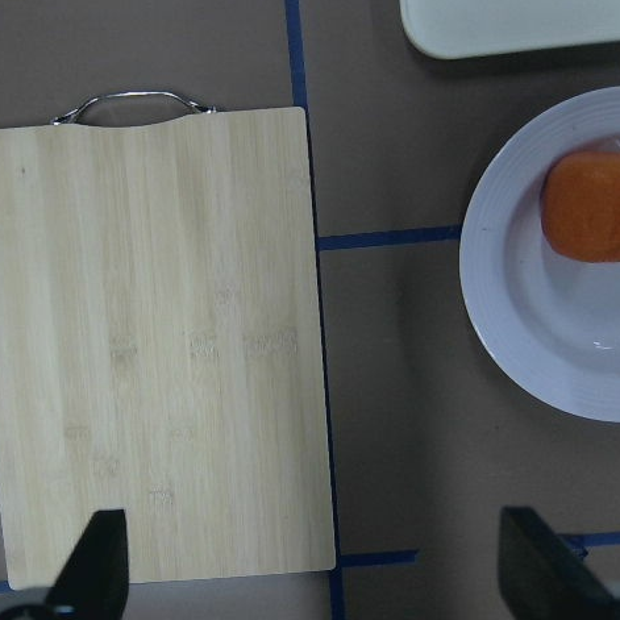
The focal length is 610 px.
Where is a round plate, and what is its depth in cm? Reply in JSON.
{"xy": [582, 333], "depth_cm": 43.0}
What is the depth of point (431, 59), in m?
0.426
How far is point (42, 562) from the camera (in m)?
0.451
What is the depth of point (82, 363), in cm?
43.7
